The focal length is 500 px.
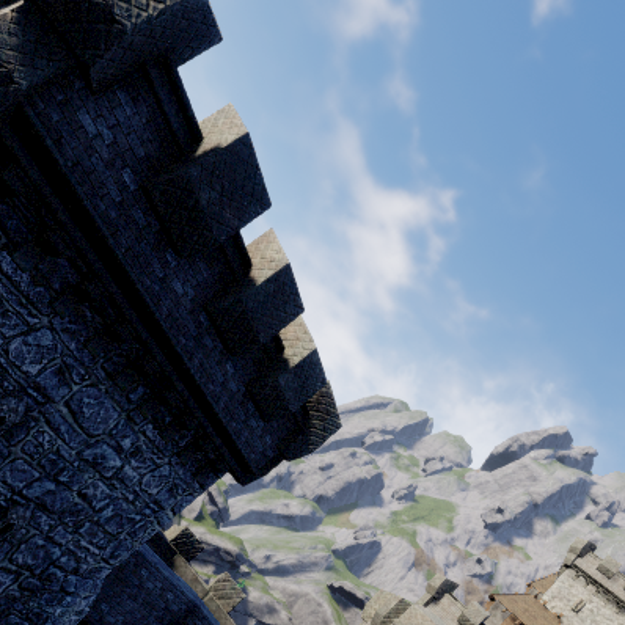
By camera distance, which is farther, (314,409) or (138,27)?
(314,409)

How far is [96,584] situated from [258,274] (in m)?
8.74

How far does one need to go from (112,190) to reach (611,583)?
57.9 meters

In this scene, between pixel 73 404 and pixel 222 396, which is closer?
pixel 73 404

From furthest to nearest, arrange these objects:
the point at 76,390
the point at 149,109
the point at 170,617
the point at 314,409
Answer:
the point at 170,617, the point at 314,409, the point at 76,390, the point at 149,109

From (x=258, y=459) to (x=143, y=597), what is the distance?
683 centimetres

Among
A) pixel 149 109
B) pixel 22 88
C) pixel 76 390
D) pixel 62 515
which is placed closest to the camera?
pixel 22 88

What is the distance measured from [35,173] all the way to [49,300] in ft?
6.93

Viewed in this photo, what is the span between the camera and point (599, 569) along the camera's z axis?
48298 mm

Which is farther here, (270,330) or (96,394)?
(270,330)

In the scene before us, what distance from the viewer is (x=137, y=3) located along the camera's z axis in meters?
6.44

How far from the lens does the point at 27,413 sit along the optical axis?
8374 mm

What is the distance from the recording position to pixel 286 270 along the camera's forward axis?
9801 millimetres

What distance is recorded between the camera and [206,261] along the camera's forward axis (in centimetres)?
910

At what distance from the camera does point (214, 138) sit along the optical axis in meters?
8.11

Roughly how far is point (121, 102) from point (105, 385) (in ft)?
16.2

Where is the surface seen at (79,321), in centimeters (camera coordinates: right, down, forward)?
(-406, 19, 839)

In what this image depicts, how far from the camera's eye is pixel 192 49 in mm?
7645

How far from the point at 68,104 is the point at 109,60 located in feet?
2.59

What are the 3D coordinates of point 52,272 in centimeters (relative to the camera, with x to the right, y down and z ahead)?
(-415, -60, 778)

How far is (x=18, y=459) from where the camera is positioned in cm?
859

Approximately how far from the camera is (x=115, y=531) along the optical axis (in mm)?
10998

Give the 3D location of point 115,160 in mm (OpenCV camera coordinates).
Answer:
(-2873, -2123, 7333)
